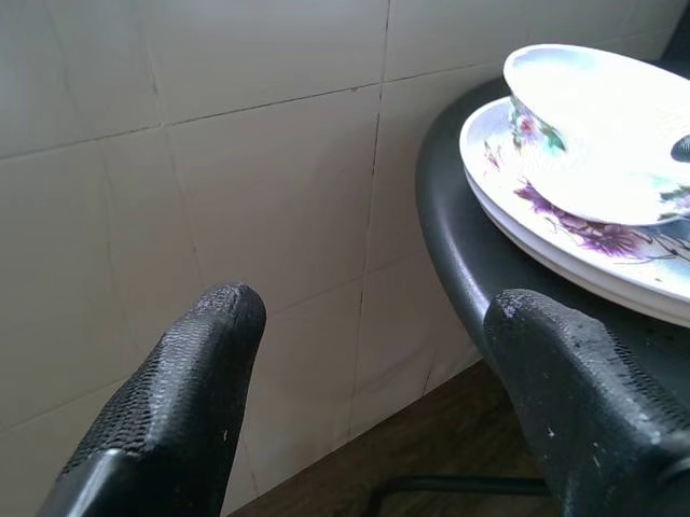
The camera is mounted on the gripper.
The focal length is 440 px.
From point (128, 42), how far is point (553, 78)? Give it in millimeters. Roughly is fine.
Answer: 256 millimeters
What is the depth value of point (91, 284)? Give it in millimeters. Roughly is fine.
Answer: 333 millimeters
From the camera's point of view, is point (300, 275) more than 200 millimeters away? Write 1 for yes and 0 for no.
Answer: 1
